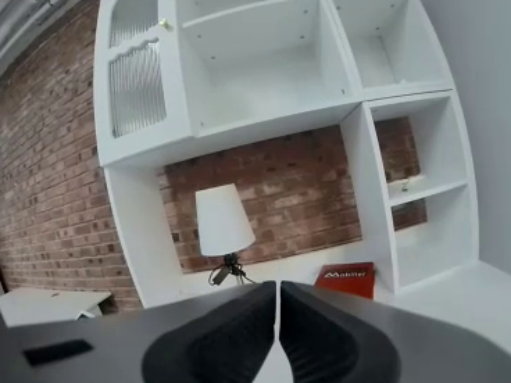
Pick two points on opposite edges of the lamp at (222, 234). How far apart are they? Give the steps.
Physical span: about 13.9 cm
Opposite edges: (200, 238), (251, 231)
Apparent span = sqrt((251 - 200)^2 + (238 - 231)^2) = 51 px
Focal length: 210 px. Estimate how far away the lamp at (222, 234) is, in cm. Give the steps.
Distance from the camera = focal length * physical span / apparent span = 210 * 13.9 / 51 = 57.2 cm
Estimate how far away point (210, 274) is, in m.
0.731
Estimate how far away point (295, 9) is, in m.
0.503
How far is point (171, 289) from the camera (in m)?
0.638
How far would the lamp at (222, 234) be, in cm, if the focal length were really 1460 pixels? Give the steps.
Distance from the camera = focal length * physical span / apparent span = 1460 * 13.9 / 51 = 397.9 cm
